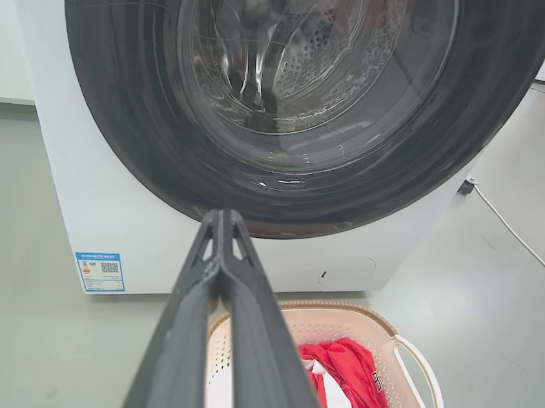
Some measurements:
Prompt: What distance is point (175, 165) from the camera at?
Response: 15.3 in

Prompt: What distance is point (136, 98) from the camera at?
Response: 12.7 in

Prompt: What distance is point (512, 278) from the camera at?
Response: 39.8 in

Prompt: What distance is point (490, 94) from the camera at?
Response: 15.9 in

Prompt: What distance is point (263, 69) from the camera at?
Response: 15.5 in

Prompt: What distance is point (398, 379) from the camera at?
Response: 17.4 in

